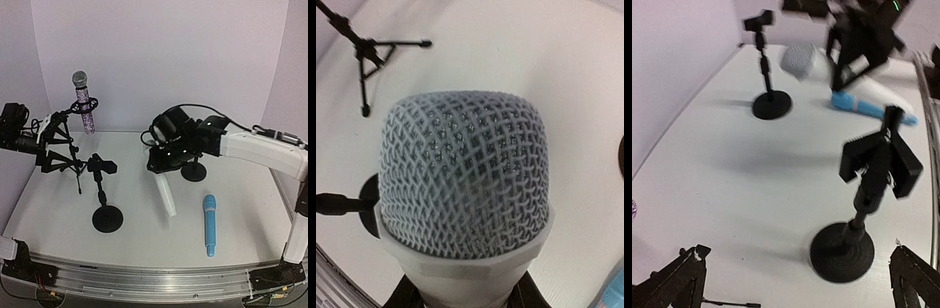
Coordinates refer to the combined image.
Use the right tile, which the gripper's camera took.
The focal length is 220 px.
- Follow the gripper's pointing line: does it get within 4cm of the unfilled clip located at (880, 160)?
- No.
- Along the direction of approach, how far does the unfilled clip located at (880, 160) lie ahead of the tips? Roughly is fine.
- 5cm.
